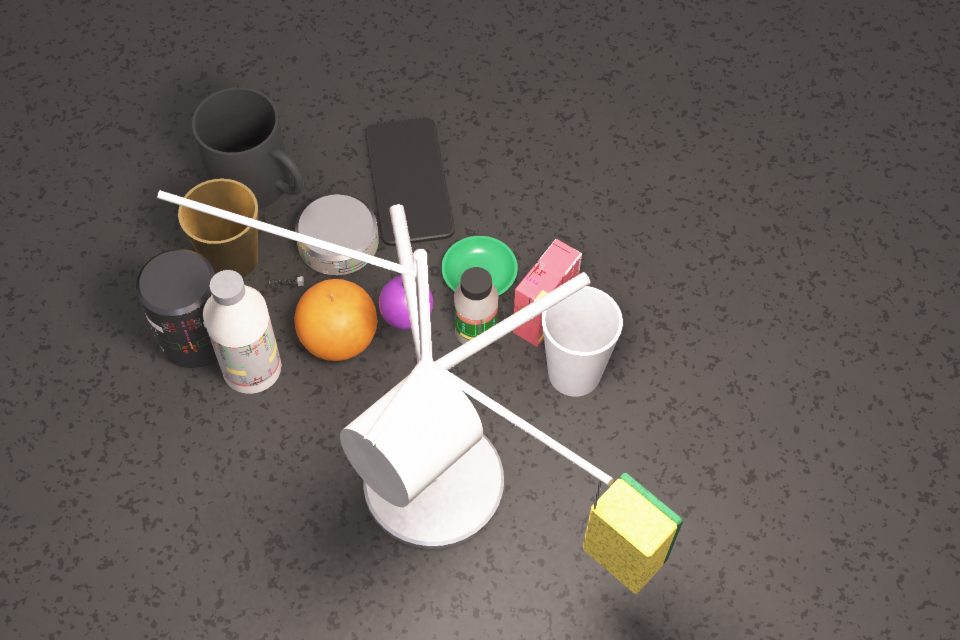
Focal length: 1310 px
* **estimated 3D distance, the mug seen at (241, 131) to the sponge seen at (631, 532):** 68 cm
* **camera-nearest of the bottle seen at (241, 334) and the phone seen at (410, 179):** the bottle
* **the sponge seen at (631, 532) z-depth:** 97 cm
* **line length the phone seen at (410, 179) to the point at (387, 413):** 49 cm
